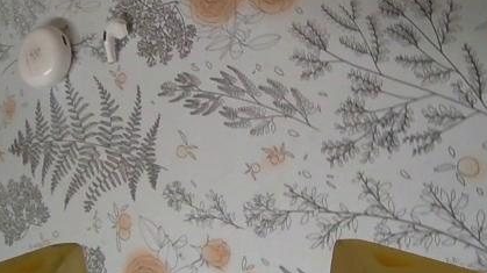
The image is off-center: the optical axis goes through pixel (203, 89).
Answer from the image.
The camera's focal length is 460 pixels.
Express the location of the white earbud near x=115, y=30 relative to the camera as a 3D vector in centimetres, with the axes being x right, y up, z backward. (-6.2, 4.1, -32.3)
